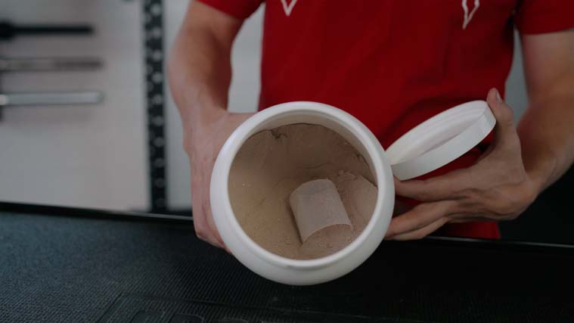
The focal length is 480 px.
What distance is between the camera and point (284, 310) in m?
0.37

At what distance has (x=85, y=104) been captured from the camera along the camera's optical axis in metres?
1.70

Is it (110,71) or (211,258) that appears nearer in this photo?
(211,258)

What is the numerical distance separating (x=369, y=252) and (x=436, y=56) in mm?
338

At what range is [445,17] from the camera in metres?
0.54

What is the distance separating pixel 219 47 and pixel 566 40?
1.35 ft

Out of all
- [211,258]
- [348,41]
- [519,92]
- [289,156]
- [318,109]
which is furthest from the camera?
[519,92]

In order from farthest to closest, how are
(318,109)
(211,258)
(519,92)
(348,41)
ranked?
(519,92)
(348,41)
(211,258)
(318,109)

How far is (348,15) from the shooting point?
0.56m

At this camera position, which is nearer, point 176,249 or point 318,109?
point 318,109

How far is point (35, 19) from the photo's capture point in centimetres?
164

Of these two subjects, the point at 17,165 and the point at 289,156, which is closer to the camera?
the point at 289,156

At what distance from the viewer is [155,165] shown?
1797 millimetres

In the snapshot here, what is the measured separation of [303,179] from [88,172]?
1574 mm

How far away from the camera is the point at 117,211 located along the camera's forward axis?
1.75 feet

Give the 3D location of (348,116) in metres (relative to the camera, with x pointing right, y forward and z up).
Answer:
(0.04, 0.31, 0.03)

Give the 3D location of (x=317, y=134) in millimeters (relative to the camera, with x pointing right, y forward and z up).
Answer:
(22, 359, 20)

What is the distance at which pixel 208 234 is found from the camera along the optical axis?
36cm

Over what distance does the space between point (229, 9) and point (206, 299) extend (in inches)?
14.9

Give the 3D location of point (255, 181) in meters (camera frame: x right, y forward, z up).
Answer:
(-0.02, 0.36, -0.01)

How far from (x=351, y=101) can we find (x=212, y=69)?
0.17 meters

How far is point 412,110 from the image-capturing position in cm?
57

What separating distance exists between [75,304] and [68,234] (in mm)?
138
